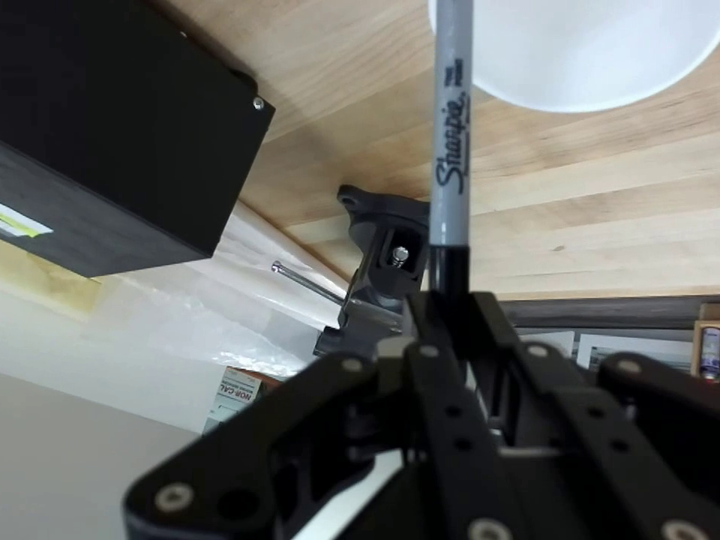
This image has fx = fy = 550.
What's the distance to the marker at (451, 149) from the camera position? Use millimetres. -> 161 mm
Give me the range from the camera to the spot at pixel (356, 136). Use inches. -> 18.1 in
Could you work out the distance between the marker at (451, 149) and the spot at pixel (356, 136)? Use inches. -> 12.2 in
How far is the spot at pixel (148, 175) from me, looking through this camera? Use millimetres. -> 353 mm
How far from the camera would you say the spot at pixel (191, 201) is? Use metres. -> 0.372 m
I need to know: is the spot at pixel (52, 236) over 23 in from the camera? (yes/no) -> no
